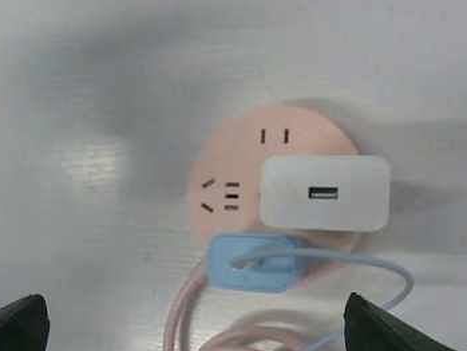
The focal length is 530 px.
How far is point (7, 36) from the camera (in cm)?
37.5
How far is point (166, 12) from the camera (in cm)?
33.4
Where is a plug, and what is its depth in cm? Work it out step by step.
Location: (309, 192)
Opposite edges: (260, 193), (390, 193)
Span in pixels = 390 − 260 = 130 px
Actual span ≈ 5.4 cm
Depth = focal length × actual span / span in pixels = 530 × 5.4 / 130 = 22.0 cm
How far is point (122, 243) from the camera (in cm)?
34.9
